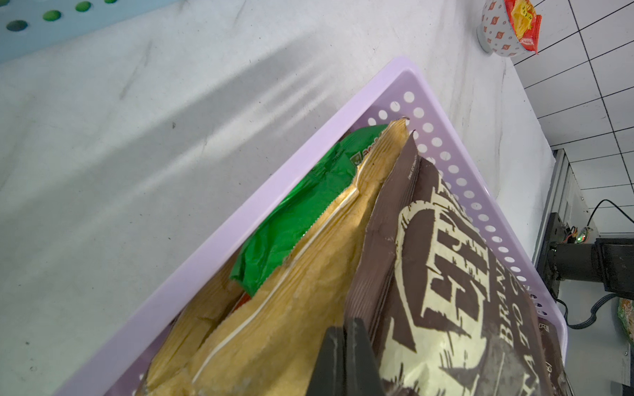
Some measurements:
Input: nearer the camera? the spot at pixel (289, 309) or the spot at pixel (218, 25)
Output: the spot at pixel (289, 309)
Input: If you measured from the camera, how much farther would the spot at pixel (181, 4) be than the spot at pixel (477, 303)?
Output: around 0.060 meters
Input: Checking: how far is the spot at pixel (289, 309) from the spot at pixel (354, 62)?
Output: around 0.242 meters
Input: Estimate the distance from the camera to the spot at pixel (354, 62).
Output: around 0.256 meters
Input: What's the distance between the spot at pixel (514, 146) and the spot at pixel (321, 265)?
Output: around 0.490 meters
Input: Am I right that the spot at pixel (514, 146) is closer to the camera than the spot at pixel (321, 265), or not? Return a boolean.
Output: false
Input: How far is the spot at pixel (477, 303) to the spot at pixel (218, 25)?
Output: around 0.251 meters
